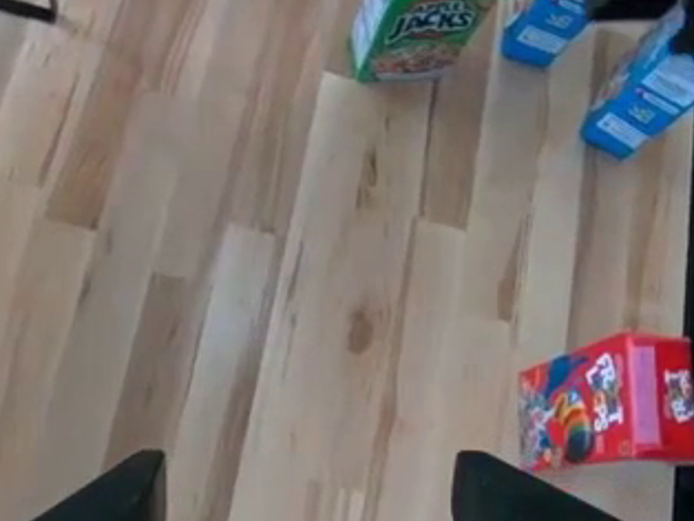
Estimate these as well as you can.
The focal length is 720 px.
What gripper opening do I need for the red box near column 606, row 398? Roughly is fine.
Best guess: 71 millimeters.
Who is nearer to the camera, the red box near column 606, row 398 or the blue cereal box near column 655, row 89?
Looks like the red box.
